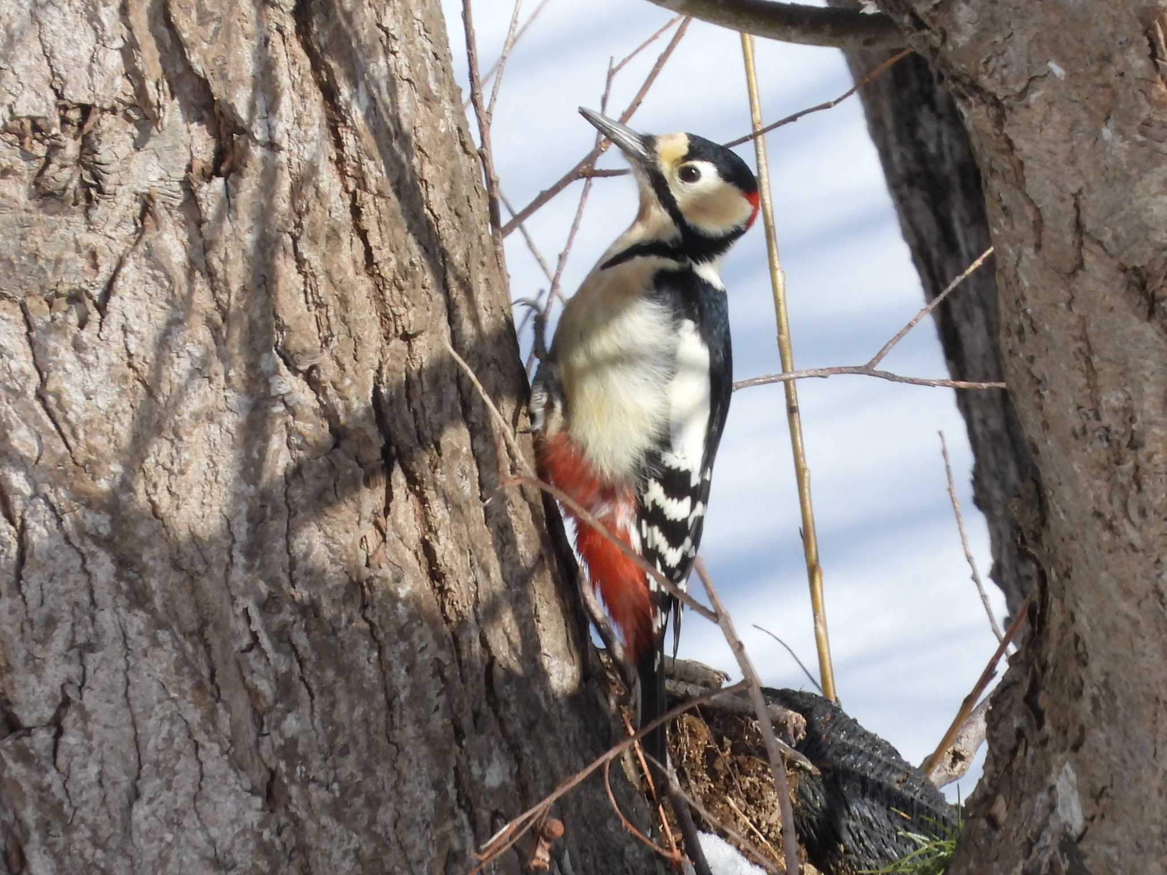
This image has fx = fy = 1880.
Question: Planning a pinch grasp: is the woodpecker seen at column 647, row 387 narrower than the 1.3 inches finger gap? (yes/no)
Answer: No

